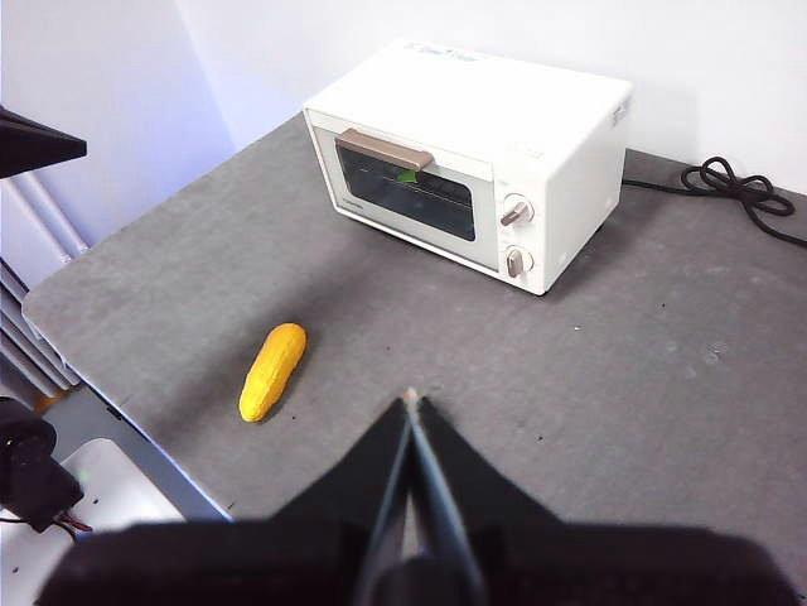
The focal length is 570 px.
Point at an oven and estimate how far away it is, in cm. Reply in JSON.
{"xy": [473, 157], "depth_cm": 61.1}
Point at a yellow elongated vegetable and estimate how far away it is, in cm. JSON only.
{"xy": [274, 369], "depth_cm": 66.3}
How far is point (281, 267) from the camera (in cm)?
83.4
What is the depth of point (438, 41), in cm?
98.9
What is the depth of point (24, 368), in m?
1.576
